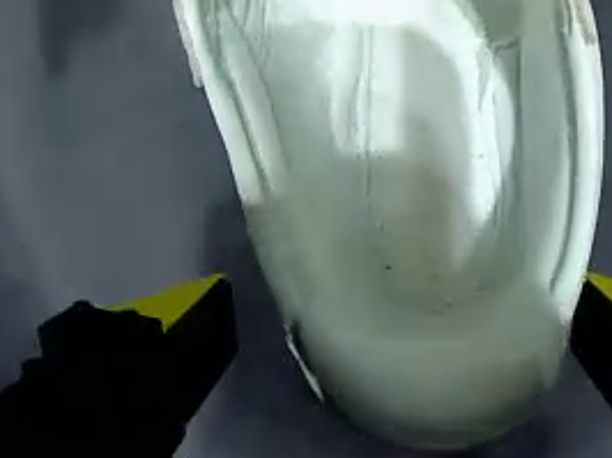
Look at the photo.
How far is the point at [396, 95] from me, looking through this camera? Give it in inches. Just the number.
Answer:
6.1
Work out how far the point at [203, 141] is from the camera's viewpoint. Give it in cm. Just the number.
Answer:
20.0
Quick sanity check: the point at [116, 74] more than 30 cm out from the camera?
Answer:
No
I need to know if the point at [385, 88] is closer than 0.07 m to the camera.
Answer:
No
